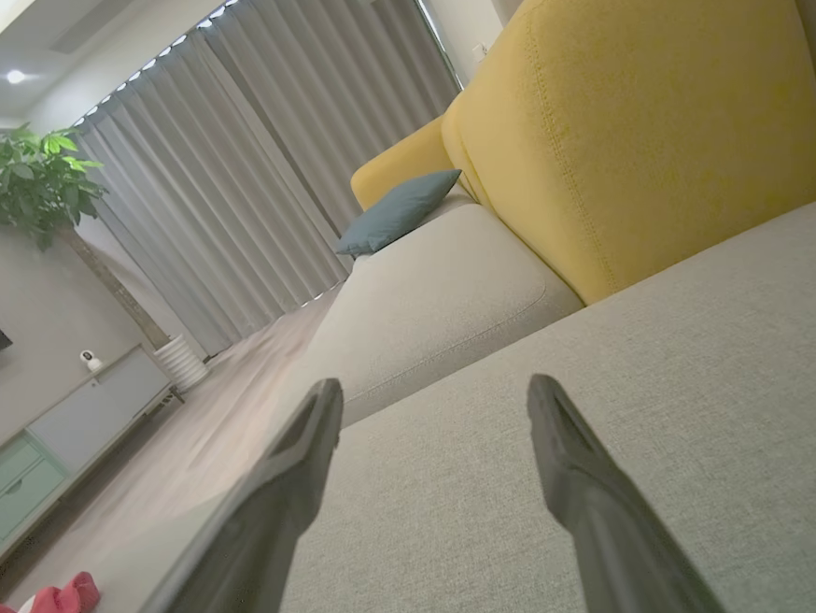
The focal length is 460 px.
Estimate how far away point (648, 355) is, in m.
0.333
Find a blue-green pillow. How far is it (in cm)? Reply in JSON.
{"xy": [413, 199], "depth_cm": 172.5}
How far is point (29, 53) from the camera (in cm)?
291.1
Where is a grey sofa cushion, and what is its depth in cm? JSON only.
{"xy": [794, 379], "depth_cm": 25.0}
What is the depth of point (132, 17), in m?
3.154
